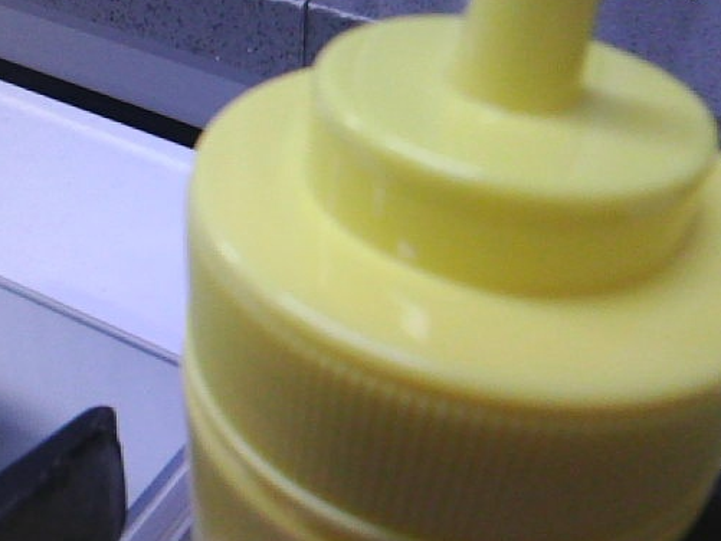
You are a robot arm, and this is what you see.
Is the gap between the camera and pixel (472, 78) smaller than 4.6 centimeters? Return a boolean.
false
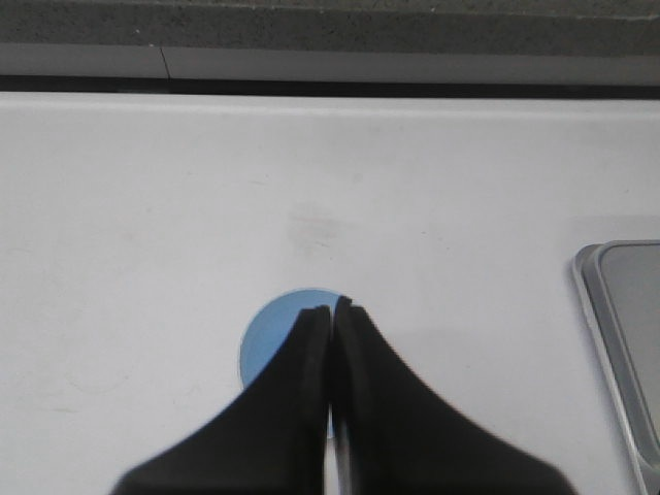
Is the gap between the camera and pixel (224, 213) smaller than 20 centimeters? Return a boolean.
false
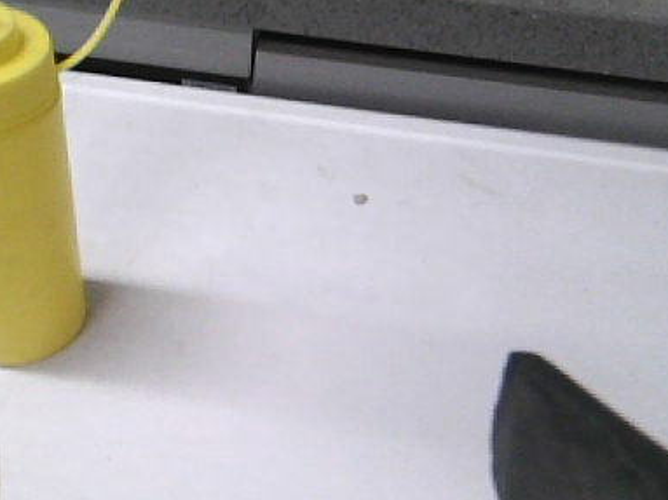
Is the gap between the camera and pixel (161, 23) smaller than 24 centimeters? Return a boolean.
false
